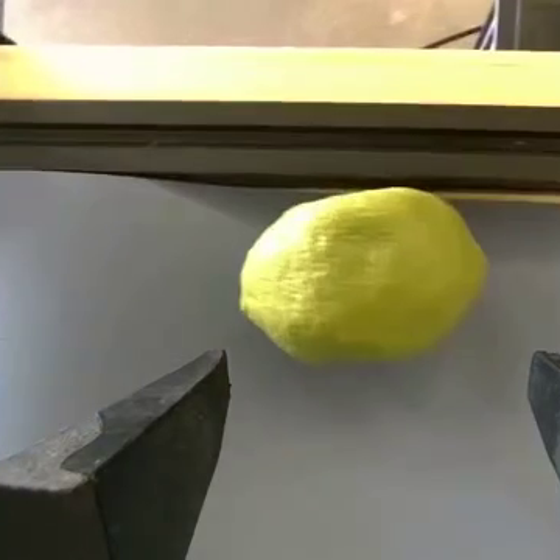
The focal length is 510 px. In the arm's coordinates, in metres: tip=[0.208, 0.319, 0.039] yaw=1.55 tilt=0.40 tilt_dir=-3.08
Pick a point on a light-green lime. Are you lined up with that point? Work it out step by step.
Light-green lime: at (364, 271)
Spot straight below the gripper: (380, 368)
Offset right in the image ≈ -0.003 m
Offset up in the image ≈ 0.023 m
Image right, in the arm's axes = (cos(yaw), sin(yaw)) = (cos(1.55), sin(1.55)) = (0.021, 1.000)
Image up, in the arm's axes = (-sin(yaw), cos(yaw)) = (-1.000, 0.021)
Move = offset right × image right + offset up × image up = -0.003 × (0.021, 1.000) + 0.023 × (-1.000, 0.021) = (-0.023, -0.003) m
Target = tip + move = (0.208, 0.319) + (-0.023, -0.003) = (0.185, 0.316) m
Distance to move = √((-0.023)² + (-0.003)²) = 0.023 m
Lined up (within 0.02 m)? 0.023 ≥ 0.02, so no
